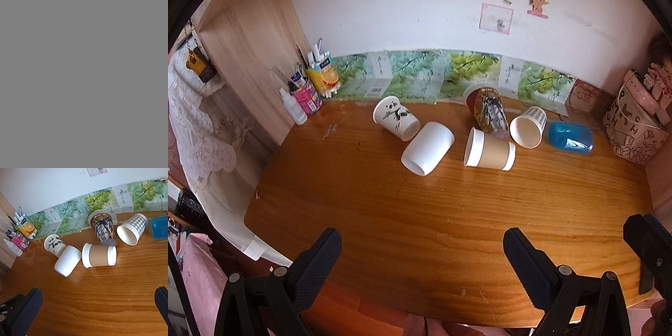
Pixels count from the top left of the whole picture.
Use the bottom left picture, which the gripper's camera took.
What's the z-distance of the brown-sleeved cup at (99,255) from the camera in centimetres? Digits only.
36

How far away from the viewer does the spot at pixel (127,320) sit in centimetres? Digits only.
27

What's the z-distance of the spot at pixel (76,323) from the camera in centimetres? Digits only.
33

Say which is more distant from the camera: the spot at pixel (54,241) or the spot at pixel (17,216).
spot at pixel (17,216)

What is the Euclidean distance between the spot at pixel (123,184) and the brown-sleeved cup at (99,255) in centimetres? Digits only.
29

Compare the depth of the spot at pixel (123,184) and the spot at pixel (28,181); which is closer to the camera?
spot at pixel (123,184)

